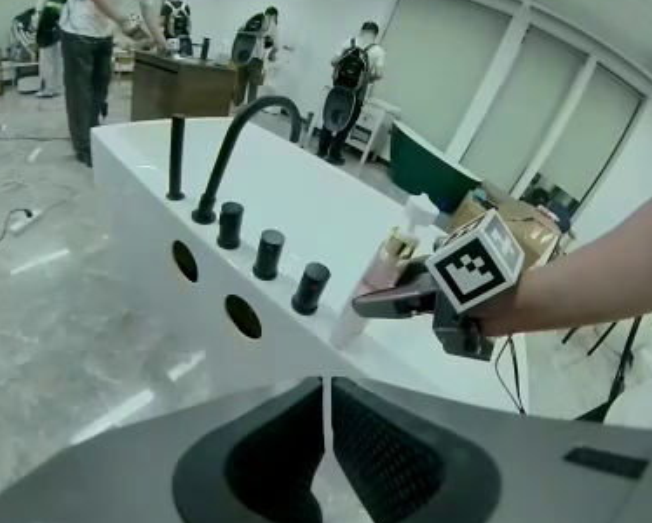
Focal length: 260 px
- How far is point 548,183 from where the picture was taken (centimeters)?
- Around 271.0 centimeters.
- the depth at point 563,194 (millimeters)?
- Around 2653 millimeters.
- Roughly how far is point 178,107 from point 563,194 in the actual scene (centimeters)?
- They're about 420.4 centimeters apart.
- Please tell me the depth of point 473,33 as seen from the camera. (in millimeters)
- 2437 millimeters, roughly.
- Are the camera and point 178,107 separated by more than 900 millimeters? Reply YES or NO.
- YES
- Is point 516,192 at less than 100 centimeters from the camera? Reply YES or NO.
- NO
